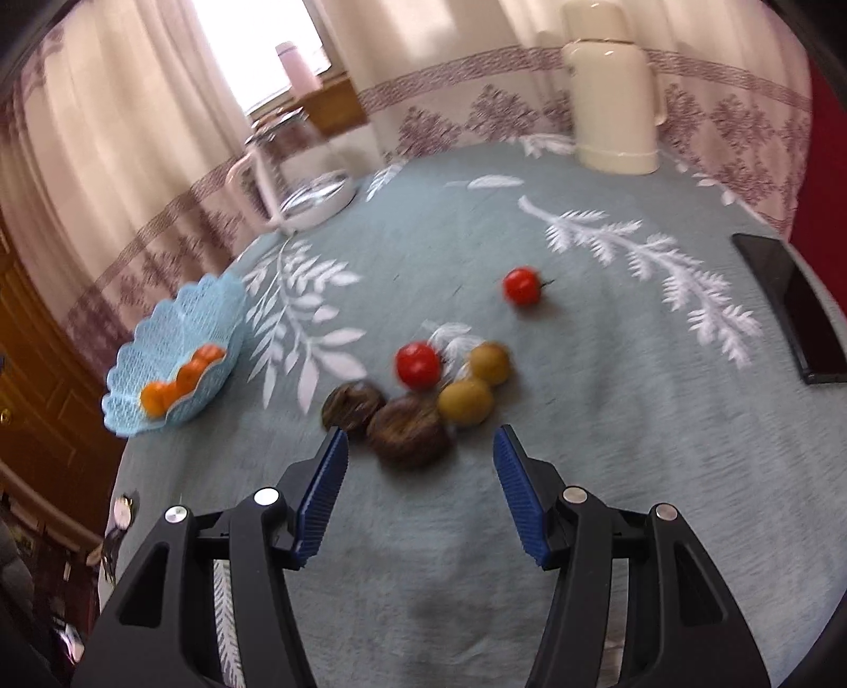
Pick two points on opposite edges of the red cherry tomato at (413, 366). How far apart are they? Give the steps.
Real span ≈ 2.8 cm
Edges: (394, 366), (442, 366)
Span in pixels = 442 - 394 = 48 px
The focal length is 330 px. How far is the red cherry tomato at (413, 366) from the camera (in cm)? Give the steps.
Distance = focal length * real span / span in pixels = 330 * 2.8 / 48 = 19.2 cm
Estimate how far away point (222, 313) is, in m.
0.332
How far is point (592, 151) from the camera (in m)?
0.327
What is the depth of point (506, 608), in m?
0.102
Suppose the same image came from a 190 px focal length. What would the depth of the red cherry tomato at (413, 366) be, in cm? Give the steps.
Distance = focal length * real span / span in pixels = 190 * 2.8 / 48 = 11.1 cm
